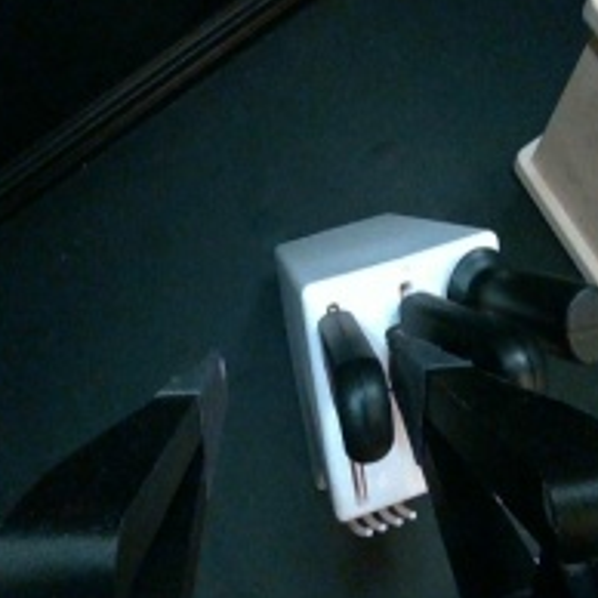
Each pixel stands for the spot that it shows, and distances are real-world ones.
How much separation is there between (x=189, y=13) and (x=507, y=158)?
0.231 meters

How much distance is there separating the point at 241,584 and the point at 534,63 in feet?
1.055

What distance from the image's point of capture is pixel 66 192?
343mm

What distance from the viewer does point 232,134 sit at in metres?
0.344

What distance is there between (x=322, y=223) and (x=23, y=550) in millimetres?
263

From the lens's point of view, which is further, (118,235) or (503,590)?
(118,235)

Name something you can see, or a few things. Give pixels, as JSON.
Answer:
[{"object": "white knife block", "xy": [383, 356]}]

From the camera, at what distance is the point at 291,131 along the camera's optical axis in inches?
13.39

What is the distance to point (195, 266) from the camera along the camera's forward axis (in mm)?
318

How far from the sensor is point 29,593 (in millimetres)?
69

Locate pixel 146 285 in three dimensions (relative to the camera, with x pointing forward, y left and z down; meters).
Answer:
(0.318, 0.100, -0.007)

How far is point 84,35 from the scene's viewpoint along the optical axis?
304 millimetres

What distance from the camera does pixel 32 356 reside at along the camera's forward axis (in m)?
0.312

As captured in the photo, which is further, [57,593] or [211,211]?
[211,211]

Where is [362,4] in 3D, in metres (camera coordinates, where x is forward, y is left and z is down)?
(0.366, -0.048, -0.169)

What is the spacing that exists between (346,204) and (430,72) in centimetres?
10.0

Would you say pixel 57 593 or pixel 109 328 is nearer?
pixel 57 593

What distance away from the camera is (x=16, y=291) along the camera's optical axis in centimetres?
32.6
